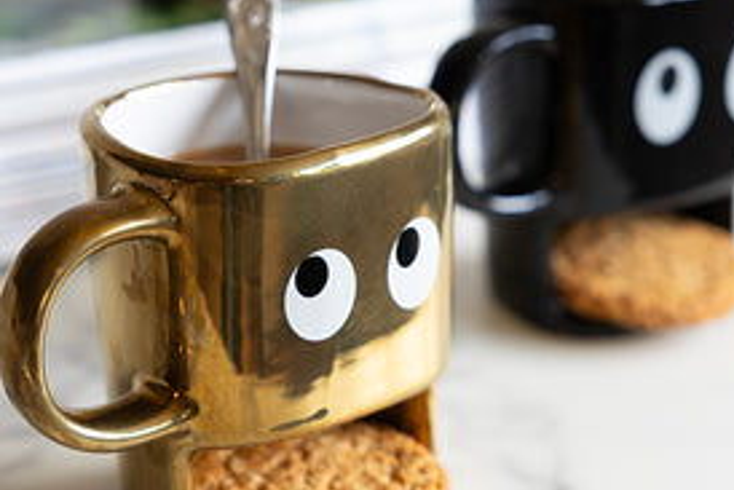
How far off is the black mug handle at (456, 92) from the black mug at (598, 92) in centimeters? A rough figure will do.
about 5cm

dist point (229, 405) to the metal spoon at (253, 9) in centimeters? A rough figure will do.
about 11cm

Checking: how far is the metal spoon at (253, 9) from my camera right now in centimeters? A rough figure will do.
about 61cm

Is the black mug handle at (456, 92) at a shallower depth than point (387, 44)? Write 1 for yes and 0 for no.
1

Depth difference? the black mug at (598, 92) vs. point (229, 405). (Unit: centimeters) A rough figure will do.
about 11cm

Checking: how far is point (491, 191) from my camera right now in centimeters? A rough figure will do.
about 67cm

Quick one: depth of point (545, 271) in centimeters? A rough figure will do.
about 68cm

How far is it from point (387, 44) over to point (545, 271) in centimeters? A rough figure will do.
about 11cm

